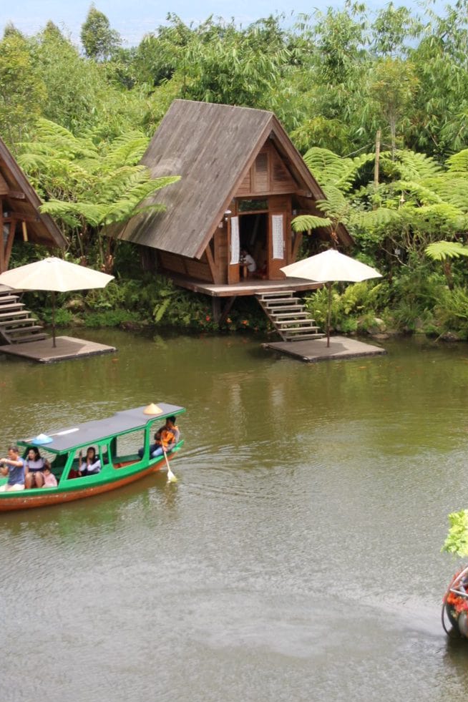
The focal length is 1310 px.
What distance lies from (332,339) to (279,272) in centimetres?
307

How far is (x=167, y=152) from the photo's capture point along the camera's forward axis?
3464 centimetres

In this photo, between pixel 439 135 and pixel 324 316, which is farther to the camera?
pixel 439 135

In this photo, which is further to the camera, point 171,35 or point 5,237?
point 171,35

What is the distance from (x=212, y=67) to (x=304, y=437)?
18.7 m

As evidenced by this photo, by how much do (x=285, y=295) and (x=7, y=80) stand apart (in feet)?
49.4

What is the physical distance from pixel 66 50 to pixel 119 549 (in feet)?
118

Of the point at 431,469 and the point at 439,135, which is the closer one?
the point at 431,469

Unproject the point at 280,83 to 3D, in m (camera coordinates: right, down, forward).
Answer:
(1.49, -8.50, 41.62)

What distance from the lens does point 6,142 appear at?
40.7 m

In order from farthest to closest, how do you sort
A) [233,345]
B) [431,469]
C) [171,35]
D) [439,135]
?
[171,35], [439,135], [233,345], [431,469]

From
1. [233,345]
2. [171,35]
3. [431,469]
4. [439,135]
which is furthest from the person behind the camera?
[171,35]

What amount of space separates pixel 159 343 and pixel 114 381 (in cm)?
395

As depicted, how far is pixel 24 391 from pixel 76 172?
8.64 metres

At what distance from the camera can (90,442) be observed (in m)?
21.1

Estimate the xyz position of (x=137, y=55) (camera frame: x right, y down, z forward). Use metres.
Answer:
(-5.16, -15.74, 69.87)

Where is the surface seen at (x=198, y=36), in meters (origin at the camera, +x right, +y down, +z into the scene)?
(-1.32, -11.76, 49.09)

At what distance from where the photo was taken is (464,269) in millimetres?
32381

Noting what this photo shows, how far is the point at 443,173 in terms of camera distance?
110 feet

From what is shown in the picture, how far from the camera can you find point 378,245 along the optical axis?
3391cm

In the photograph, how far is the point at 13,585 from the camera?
59.9 feet

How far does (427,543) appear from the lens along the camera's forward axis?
1915cm

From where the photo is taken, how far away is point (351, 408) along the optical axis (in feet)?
85.2
